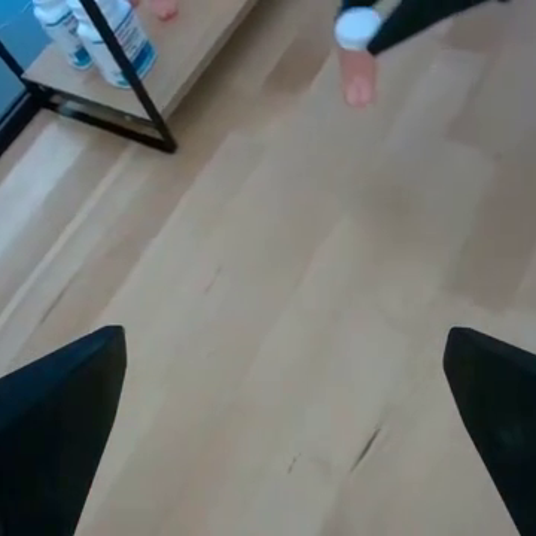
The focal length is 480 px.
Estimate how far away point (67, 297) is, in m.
0.434
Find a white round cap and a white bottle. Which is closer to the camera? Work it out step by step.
White round cap: at (359, 21), depth ≈ 28.8 cm
White bottle: at (64, 37), depth ≈ 46.5 cm
Comparison: 28.8 < 46.5
Closer: white round cap
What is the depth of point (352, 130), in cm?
43.2
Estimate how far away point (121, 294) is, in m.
0.420
